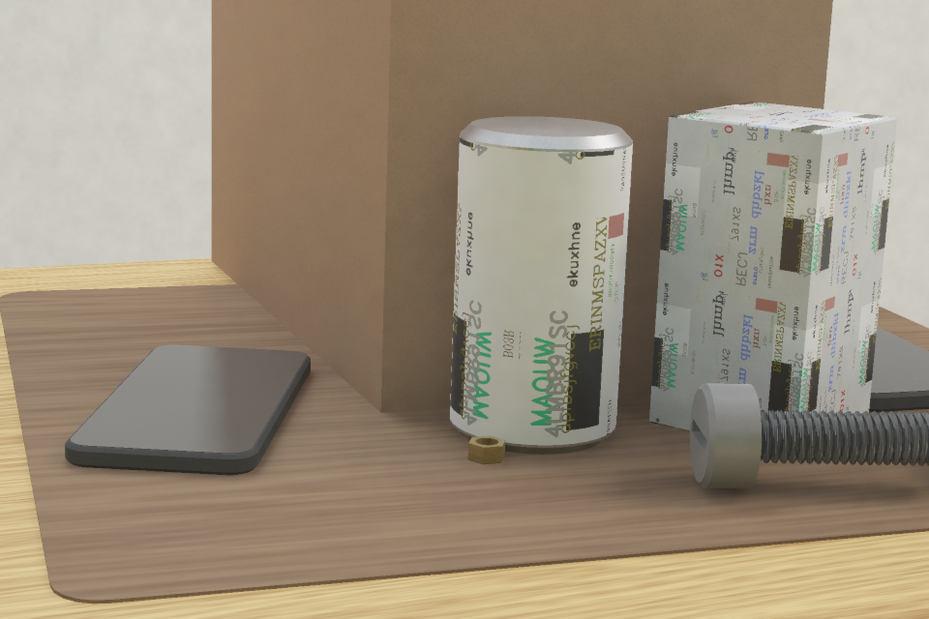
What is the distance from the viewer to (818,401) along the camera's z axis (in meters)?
0.662

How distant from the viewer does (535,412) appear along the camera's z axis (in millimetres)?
636

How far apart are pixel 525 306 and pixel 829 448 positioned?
12.2 cm

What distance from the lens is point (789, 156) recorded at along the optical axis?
0.632 m

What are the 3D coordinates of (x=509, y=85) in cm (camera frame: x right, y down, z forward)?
(1.8, -9.0, 67.6)

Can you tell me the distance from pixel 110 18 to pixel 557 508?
3527 millimetres

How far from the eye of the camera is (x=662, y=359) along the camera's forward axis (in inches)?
26.76

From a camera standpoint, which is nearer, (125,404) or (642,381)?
(125,404)

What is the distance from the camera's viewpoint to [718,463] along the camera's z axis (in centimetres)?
59.5

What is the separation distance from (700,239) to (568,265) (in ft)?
0.216

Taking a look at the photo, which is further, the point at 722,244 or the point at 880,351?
the point at 880,351

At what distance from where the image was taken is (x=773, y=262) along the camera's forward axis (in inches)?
25.32

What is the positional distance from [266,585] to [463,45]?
24.9 cm

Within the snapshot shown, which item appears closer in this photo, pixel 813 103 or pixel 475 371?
pixel 475 371

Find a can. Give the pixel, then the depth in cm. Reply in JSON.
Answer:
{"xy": [539, 281], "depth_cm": 62.4}

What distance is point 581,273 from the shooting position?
24.66 inches

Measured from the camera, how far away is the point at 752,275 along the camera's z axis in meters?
0.649

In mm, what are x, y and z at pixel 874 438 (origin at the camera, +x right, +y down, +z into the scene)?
(148, 47, 608)

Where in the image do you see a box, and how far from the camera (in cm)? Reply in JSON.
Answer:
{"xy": [771, 256], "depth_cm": 64.3}
